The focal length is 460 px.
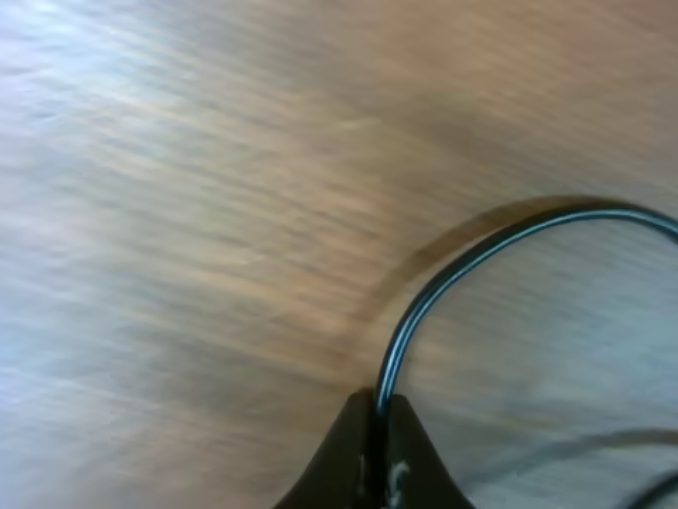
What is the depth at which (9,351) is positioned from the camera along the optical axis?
3.73 inches

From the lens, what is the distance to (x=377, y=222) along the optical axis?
0.092 metres

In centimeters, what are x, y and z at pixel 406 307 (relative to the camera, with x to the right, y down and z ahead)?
(1.4, 1.1, 9.6)

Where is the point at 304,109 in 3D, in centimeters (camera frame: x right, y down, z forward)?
(-0.6, -2.7, 8.8)

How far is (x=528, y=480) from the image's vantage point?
0.105 m

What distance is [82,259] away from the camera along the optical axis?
9.2 centimetres

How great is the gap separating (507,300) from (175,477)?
0.265 feet

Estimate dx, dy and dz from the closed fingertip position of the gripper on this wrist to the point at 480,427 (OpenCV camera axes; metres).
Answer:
(0.024, 0.006, 0.007)

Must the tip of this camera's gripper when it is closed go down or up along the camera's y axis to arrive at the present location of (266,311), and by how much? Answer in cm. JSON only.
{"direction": "up", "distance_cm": 2.2}

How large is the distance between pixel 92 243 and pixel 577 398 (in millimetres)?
108

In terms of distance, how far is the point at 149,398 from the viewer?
0.320ft

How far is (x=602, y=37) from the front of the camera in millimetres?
86

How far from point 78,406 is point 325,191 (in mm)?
66

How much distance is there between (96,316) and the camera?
94mm

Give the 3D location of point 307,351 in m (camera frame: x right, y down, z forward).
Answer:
(-0.006, 0.020, 0.097)

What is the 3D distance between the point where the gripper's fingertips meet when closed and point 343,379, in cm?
1.1

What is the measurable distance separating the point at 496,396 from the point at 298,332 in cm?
4.7

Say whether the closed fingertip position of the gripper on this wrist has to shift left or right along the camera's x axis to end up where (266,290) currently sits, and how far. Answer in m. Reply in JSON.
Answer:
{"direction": "left", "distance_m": 0.023}

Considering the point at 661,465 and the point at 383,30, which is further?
the point at 661,465

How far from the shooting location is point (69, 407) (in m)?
0.097

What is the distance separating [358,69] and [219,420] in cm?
7.7

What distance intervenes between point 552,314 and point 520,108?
0.147 ft

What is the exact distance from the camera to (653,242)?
0.094 meters
